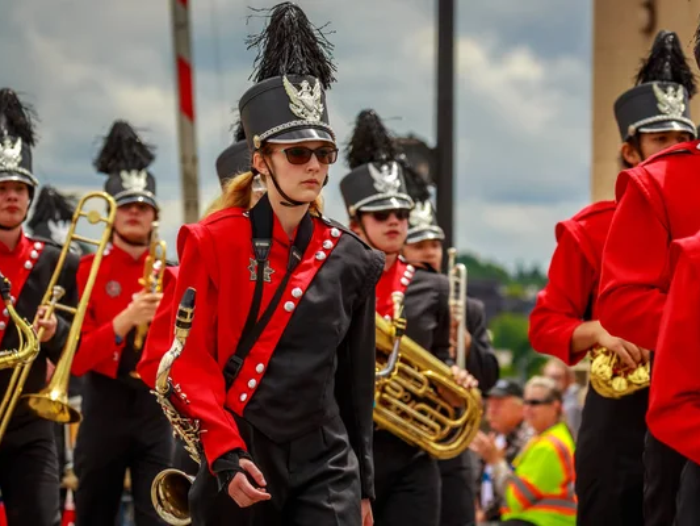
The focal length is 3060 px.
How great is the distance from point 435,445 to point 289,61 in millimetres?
5090

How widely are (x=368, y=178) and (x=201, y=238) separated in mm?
6431

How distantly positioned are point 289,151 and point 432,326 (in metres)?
6.10

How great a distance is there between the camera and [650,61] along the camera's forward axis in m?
14.7

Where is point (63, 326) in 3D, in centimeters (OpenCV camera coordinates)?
(-150, 33, 1605)

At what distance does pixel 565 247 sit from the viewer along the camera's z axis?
13.5 m

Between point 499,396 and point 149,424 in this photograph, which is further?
point 499,396

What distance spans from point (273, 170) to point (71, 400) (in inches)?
463

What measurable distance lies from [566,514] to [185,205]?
4.43 meters

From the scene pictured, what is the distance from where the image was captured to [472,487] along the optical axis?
18.1m

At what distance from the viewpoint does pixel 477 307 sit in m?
19.2

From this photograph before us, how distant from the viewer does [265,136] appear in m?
11.1

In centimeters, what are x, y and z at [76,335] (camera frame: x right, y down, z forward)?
(-144, 38, 1611)

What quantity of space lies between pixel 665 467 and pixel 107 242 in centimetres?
716

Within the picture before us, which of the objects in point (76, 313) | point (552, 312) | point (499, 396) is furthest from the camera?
point (499, 396)

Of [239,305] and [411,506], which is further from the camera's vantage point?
[411,506]

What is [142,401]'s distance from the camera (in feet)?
55.2

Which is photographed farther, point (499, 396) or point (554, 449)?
point (499, 396)

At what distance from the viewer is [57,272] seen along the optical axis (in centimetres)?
1627

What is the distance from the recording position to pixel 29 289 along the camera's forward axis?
639 inches

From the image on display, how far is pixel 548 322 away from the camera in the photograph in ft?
43.9

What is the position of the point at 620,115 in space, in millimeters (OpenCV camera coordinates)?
(1246, -681, 14074)

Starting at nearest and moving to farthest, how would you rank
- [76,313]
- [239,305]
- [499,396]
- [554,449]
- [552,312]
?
[239,305]
[552,312]
[76,313]
[554,449]
[499,396]
